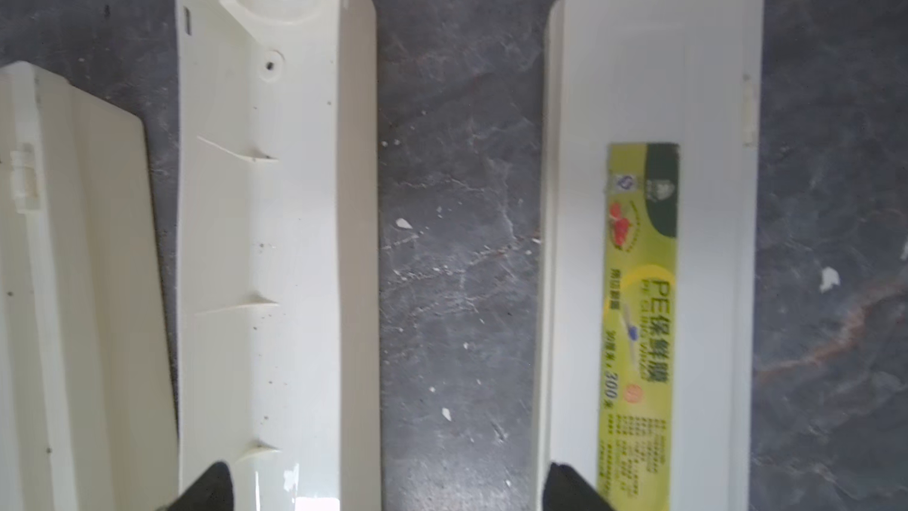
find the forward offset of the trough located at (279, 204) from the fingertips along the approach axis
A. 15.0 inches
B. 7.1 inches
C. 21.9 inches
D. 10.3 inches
B
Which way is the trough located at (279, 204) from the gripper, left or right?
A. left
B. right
A
